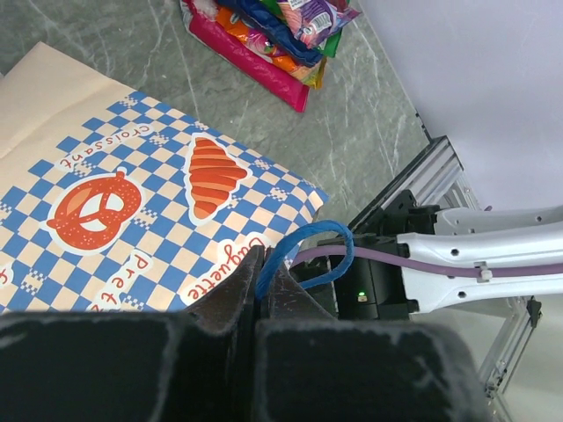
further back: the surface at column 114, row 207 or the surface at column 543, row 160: The surface at column 543, row 160
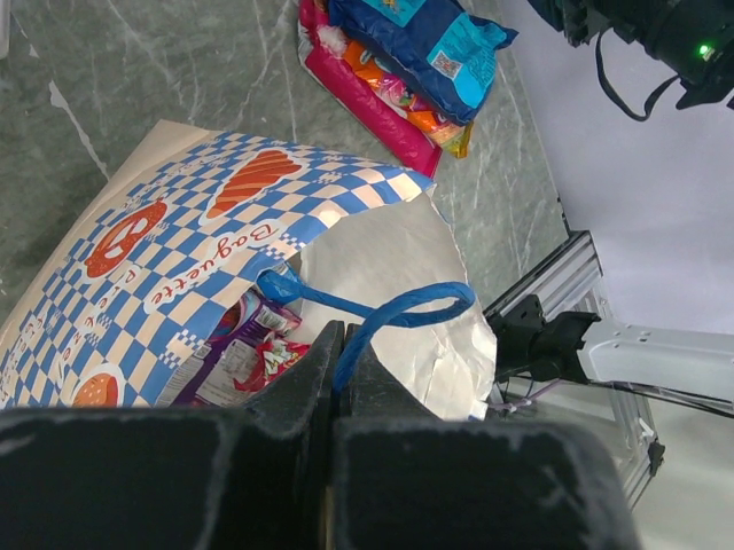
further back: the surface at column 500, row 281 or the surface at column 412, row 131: The surface at column 500, row 281
